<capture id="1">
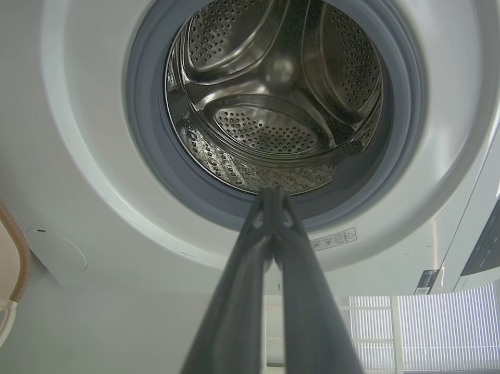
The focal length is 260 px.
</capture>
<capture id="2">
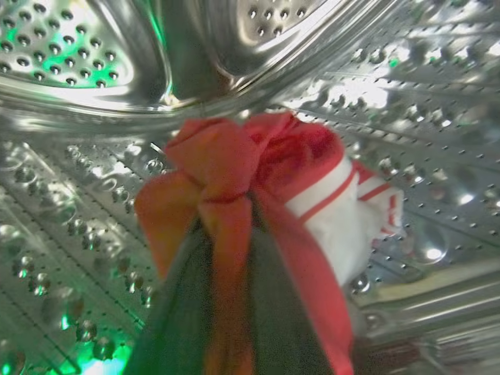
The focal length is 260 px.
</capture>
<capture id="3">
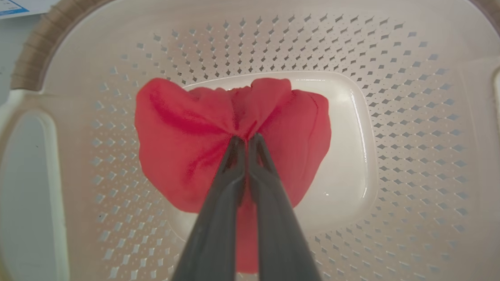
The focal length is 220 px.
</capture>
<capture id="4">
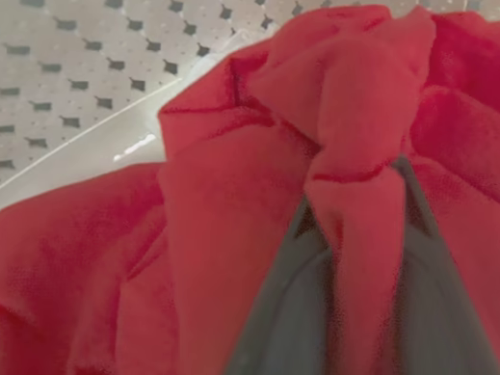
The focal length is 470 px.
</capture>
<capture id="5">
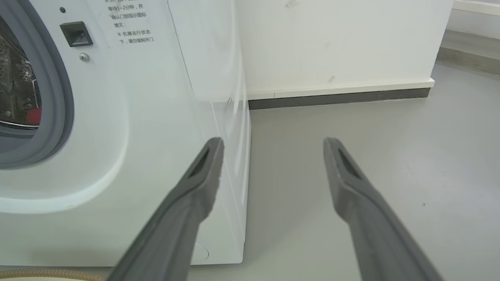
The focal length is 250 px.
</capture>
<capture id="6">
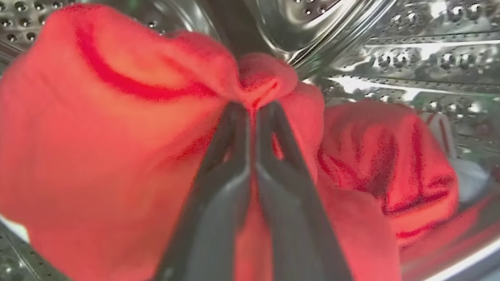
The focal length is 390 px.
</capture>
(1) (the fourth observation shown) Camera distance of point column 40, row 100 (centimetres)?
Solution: 16.1
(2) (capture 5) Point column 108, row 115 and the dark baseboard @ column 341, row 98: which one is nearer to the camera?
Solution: point column 108, row 115
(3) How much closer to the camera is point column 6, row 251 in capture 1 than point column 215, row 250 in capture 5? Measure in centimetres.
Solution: 11.8
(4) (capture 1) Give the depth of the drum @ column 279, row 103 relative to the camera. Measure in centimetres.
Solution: 67.7
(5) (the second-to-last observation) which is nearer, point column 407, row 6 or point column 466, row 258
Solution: point column 466, row 258
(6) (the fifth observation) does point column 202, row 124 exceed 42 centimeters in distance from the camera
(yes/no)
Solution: no
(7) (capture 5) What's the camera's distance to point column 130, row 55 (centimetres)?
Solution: 23.7
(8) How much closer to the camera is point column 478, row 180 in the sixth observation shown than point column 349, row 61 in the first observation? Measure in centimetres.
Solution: 32.2
